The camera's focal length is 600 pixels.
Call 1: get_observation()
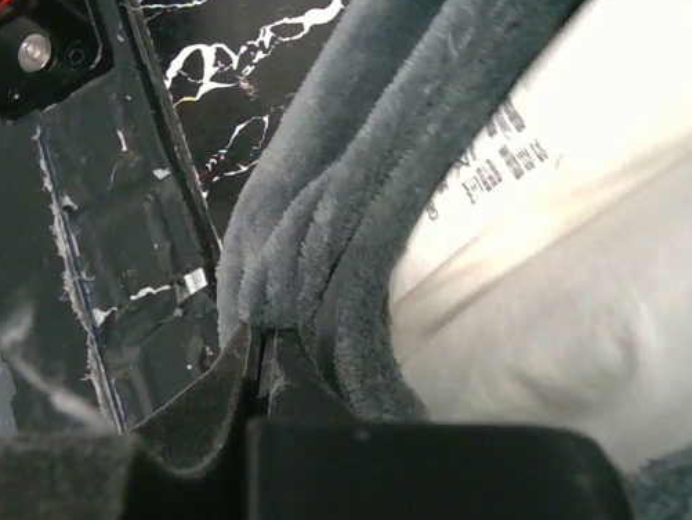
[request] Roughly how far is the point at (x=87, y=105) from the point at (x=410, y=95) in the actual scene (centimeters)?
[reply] Roughly 21.6 centimetres.
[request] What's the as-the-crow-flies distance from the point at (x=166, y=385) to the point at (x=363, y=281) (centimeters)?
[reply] Just about 16.5 centimetres.
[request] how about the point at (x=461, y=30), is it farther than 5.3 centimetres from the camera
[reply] yes
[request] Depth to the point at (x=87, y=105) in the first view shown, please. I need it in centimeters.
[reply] Estimated at 28.6 centimetres.
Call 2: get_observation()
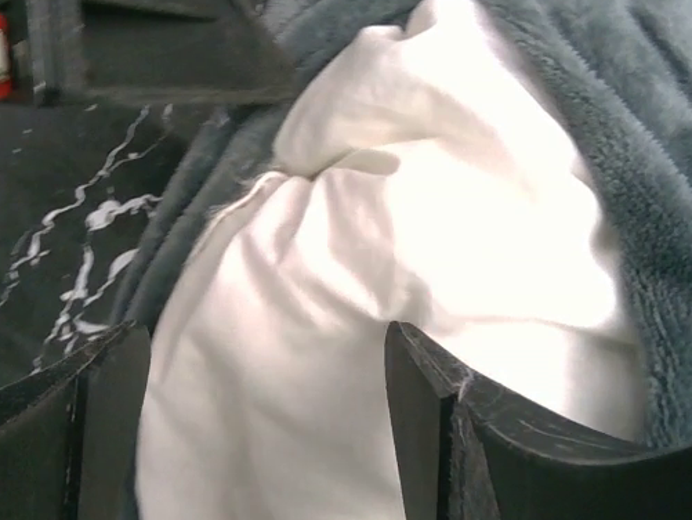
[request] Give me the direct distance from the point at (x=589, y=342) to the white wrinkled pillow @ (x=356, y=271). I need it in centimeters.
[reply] My estimate is 5.5 centimetres.
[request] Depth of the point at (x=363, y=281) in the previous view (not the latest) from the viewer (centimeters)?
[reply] Approximately 13.0 centimetres.
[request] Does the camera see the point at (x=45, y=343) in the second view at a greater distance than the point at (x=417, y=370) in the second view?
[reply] yes
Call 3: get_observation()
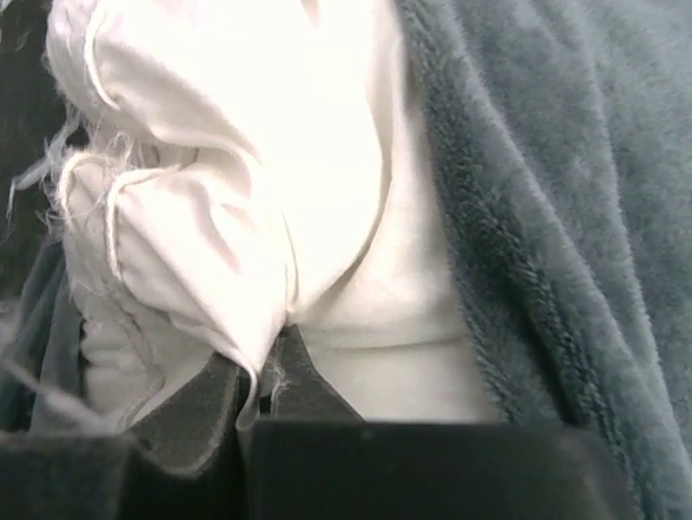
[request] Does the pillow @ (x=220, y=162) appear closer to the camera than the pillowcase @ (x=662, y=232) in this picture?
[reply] yes
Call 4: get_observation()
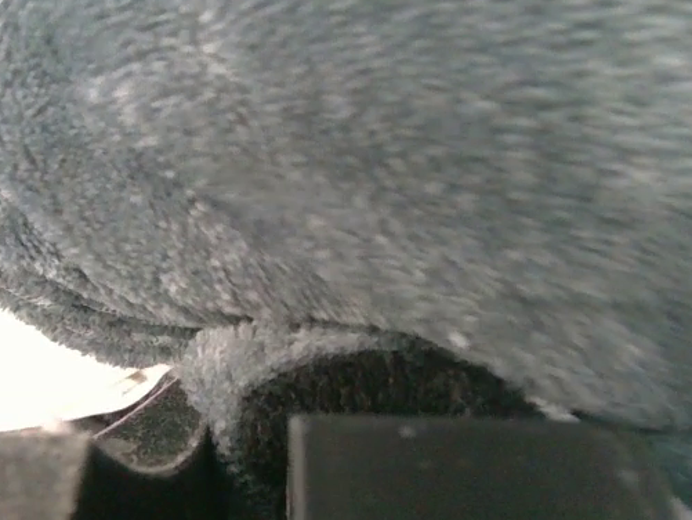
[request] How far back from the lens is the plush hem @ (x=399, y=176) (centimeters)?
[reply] Roughly 6.4 centimetres from the viewpoint.
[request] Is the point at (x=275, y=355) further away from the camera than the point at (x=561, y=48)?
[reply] yes
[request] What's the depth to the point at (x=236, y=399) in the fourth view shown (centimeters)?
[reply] The point at (x=236, y=399) in the fourth view shown sits about 7.9 centimetres away.
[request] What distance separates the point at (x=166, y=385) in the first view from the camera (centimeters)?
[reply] Estimated at 26.3 centimetres.
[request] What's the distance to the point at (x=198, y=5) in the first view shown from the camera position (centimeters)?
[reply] It's 27.6 centimetres away.
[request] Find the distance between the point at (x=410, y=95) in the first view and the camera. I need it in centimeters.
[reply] I'd say 12.7 centimetres.
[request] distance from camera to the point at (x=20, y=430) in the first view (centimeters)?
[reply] The camera is 27.5 centimetres from the point at (x=20, y=430) in the first view.
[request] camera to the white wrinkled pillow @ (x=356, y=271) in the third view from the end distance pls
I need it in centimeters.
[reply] Close to 15.0 centimetres.
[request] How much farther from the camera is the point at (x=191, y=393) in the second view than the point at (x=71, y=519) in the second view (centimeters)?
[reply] 7.4 centimetres behind.
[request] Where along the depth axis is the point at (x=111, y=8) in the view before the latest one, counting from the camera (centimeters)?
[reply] It's 13.3 centimetres away.
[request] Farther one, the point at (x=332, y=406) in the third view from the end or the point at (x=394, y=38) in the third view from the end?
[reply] The point at (x=394, y=38) in the third view from the end, it's more distant.
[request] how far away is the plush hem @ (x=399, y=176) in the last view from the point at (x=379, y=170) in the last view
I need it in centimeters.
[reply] They're about 0.2 centimetres apart.
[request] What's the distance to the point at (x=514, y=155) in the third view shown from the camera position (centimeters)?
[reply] The depth is 14.4 centimetres.
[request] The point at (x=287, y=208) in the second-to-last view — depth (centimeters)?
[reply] The camera is 13.5 centimetres from the point at (x=287, y=208) in the second-to-last view.
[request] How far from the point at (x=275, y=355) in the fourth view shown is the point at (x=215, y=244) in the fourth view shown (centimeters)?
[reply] Close to 1.7 centimetres.
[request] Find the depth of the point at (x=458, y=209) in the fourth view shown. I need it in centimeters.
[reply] 6.4 centimetres.
